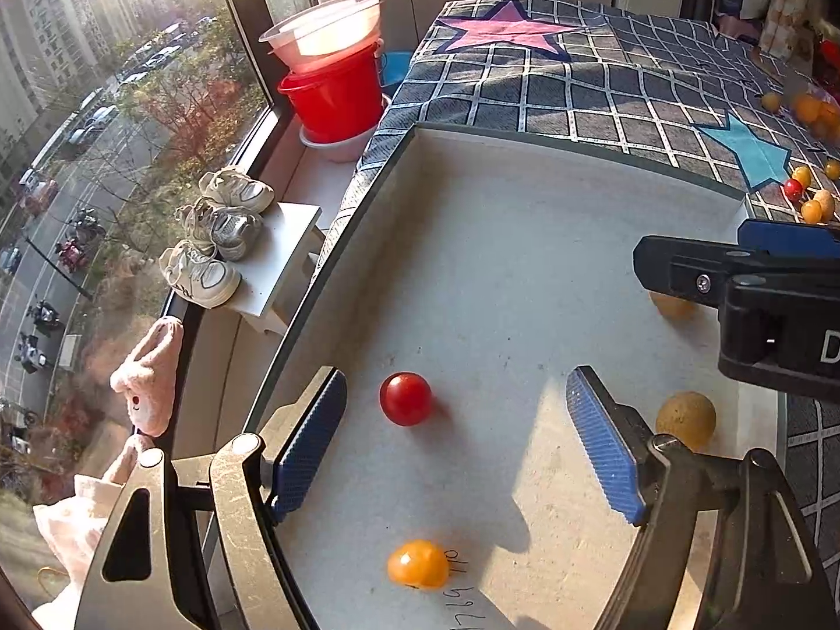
Which side of the brown longan would you tap to send it toward the middle of the picture, left or right? -> right
If x-coordinates increased from the right edge toward the left edge, would the red cherry tomato at (406, 399) have a lower x-coordinate than the brown longan? -> no
If the camera panned left, would the checked cloth at (569, 76)'s distance from the centre of the view grow? -> yes
Suppose the checked cloth at (569, 76) gets bumped leftward in the photo. Does that move it toward the centre? -> yes
